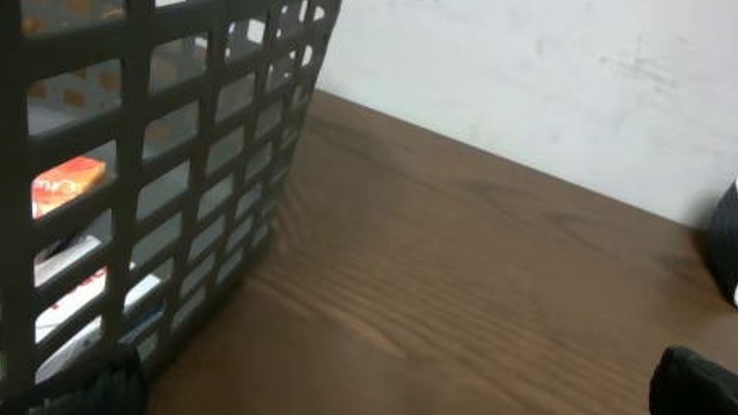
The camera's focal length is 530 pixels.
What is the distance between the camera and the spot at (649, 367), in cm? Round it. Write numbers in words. thirty-seven centimetres
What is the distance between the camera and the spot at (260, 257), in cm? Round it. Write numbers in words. thirty-seven centimetres
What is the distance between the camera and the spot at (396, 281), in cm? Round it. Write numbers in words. thirty-eight centimetres
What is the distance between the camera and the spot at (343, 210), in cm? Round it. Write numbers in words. forty-four centimetres
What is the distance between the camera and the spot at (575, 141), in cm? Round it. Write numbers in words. fifty-eight centimetres
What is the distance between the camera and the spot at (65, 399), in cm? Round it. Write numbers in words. eight centimetres
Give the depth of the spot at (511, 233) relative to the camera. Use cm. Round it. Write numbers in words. forty-seven centimetres
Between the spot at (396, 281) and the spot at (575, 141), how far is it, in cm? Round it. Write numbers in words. thirty-two centimetres
